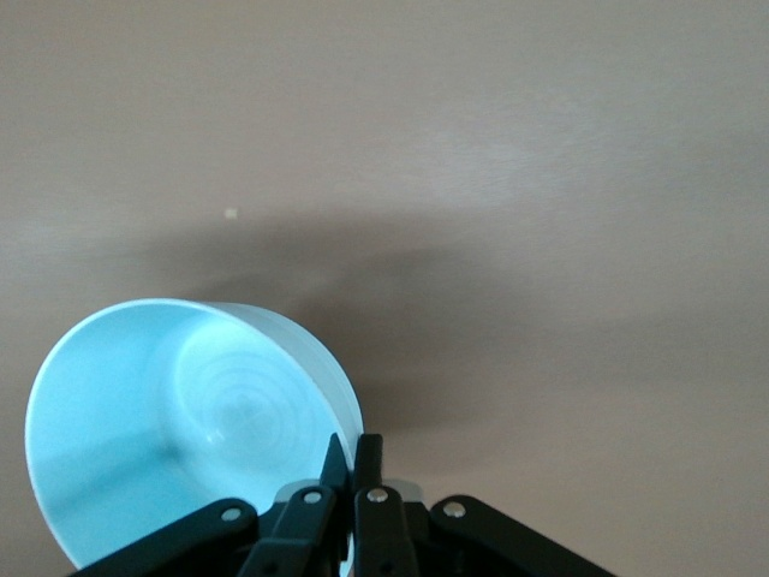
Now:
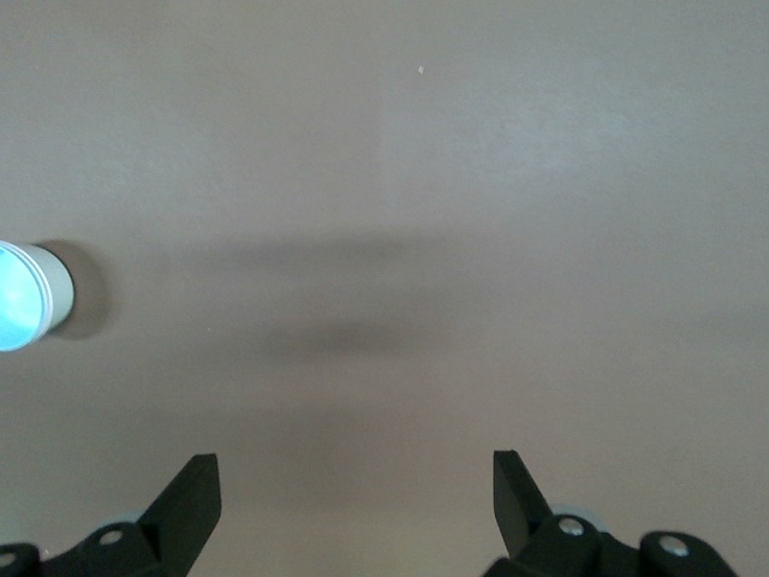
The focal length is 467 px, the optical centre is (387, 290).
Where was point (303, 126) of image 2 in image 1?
[26, 331]
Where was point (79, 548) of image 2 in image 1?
on the gripper
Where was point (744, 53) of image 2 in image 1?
out of view
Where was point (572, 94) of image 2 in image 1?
[502, 246]
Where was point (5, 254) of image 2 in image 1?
out of view
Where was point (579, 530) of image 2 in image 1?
on the gripper
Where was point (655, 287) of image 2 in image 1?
[687, 558]
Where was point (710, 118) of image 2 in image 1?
[752, 271]
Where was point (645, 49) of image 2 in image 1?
[624, 160]
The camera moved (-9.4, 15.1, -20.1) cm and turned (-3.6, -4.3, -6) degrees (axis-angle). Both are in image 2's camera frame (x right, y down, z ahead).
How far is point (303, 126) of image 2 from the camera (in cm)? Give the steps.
Same point in image 1: (26, 331)
Lens distortion: small
With the camera's turn undone = (26, 331) rotated by (3.6, 4.3, 6) degrees = (79, 266)
Disparity in x = 79 - 303 = -224 px
Pixels from centre = 79 - 387 = -308 px
Depth = (focal length * move right - pixels from centre * move ahead) / disparity = (467 * (-9.4) - (-308) * (-20.1)) / (-224) = (-4389.8 - 6190.8) / (-224) = -10580.6 / (-224) = 47.2 cm
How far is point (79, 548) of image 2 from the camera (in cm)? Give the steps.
Same point in image 1: it moves with the camera, so can't triangulate
Estimated depth ≈ 10.1 cm
